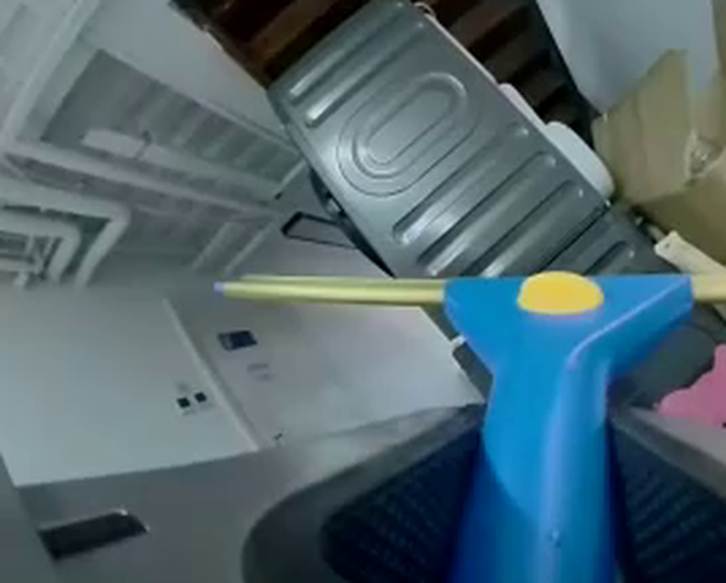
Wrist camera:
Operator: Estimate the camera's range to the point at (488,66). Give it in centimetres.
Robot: roughly 183 cm
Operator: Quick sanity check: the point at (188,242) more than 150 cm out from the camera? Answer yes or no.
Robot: yes
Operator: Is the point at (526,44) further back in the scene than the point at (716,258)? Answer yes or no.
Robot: yes
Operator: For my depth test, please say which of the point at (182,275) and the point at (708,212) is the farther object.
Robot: the point at (182,275)
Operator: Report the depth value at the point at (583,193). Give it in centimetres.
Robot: roughly 76 cm
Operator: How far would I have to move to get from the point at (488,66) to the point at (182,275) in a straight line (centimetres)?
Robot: roughly 221 cm
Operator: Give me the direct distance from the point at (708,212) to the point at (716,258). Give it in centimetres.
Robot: roughly 18 cm
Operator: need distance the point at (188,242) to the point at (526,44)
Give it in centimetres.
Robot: roughly 236 cm
